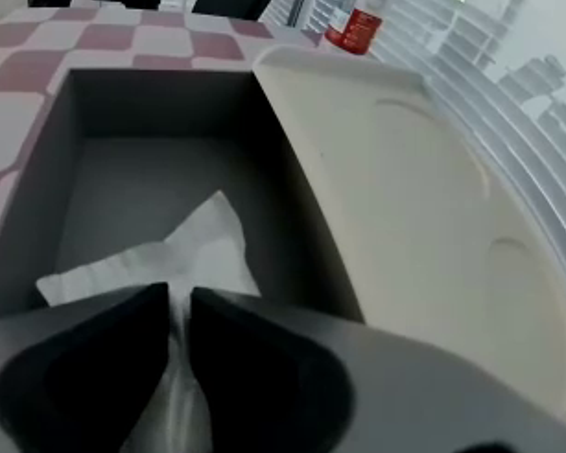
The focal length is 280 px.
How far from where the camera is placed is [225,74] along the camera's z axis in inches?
5.60

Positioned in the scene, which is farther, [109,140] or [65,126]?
[109,140]

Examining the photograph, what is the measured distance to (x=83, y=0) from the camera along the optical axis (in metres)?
1.607

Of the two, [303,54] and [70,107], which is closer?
[70,107]

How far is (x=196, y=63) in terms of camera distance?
255 mm

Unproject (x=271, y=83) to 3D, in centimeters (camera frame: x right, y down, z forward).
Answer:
(-0.3, -7.5, 13.7)

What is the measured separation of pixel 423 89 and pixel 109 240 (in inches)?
9.50

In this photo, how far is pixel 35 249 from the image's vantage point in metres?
0.091

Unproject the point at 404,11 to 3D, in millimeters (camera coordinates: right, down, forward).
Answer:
(241, -347, 406)

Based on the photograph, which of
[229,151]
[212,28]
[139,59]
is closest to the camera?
[229,151]

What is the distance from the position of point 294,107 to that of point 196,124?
0.076 m

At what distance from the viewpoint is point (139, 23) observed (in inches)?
10.61

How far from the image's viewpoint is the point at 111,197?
142 mm

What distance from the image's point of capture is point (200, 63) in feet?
0.843

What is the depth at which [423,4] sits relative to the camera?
0.375m

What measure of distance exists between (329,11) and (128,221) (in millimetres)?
658

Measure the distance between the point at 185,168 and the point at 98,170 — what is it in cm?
5.7

